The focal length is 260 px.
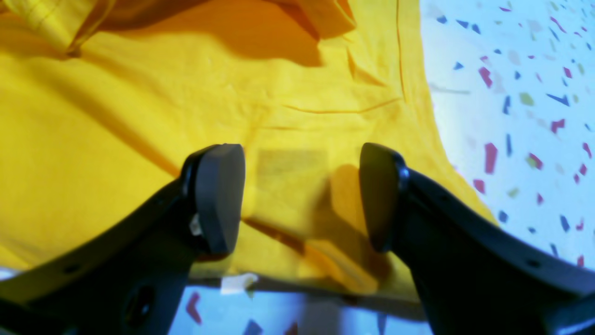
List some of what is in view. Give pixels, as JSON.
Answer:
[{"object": "cloth", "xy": [116, 117]}]

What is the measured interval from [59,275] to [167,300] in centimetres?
3.0

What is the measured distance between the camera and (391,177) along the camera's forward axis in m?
0.084

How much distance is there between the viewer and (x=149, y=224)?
0.217 feet

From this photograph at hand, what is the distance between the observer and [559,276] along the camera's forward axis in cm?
4.6

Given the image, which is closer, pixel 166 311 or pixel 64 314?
pixel 64 314

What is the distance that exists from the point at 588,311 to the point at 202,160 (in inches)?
3.55

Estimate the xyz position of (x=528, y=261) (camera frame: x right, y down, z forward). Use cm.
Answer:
(4.6, 1.9, 5.0)

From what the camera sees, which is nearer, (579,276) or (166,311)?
(579,276)

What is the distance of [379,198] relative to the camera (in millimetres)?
93

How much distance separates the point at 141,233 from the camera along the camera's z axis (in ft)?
0.206

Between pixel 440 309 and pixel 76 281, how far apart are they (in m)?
0.085

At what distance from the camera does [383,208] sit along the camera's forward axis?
0.089 meters

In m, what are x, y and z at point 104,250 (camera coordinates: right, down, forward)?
(-0.044, 0.019, 0.057)

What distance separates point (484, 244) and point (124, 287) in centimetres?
8.1

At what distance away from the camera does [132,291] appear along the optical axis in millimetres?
60

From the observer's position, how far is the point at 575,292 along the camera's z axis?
41mm
